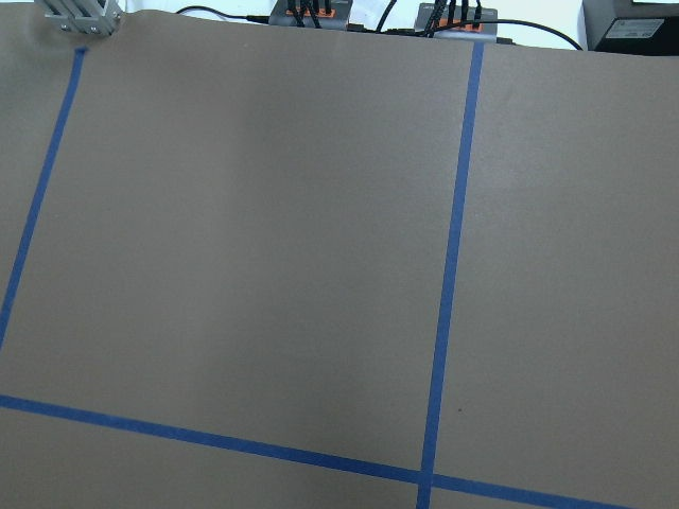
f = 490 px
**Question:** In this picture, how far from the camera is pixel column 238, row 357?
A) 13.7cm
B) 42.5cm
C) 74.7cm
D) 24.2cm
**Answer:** B)

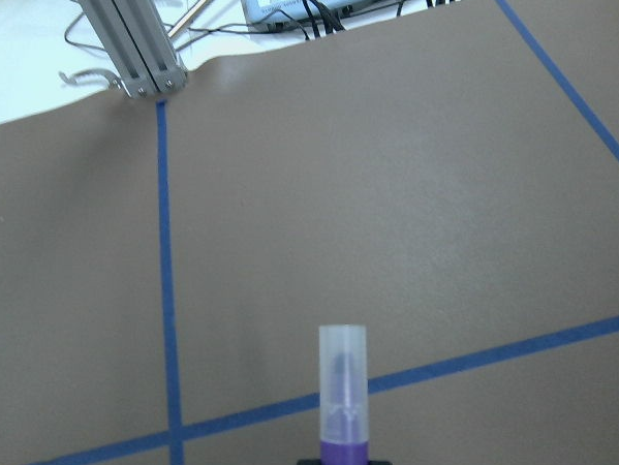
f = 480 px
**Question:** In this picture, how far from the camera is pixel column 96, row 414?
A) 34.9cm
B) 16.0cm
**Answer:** A)

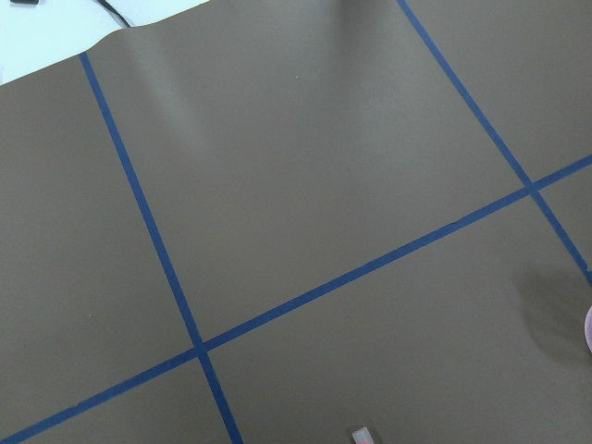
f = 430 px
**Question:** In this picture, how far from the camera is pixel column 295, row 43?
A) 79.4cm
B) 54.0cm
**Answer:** B)

